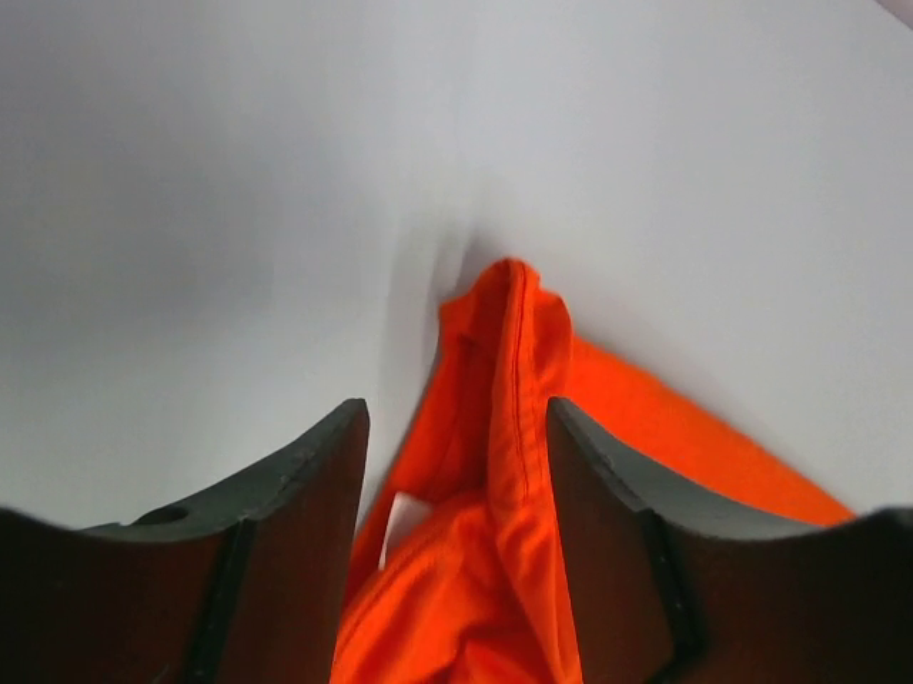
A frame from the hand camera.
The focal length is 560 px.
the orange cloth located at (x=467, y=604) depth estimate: 8.6 inches
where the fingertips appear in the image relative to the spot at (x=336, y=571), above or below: Above
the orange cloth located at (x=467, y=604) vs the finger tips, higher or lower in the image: Lower
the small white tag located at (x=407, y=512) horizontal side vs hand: Left
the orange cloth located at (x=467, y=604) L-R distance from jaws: 0.2 inches to the right
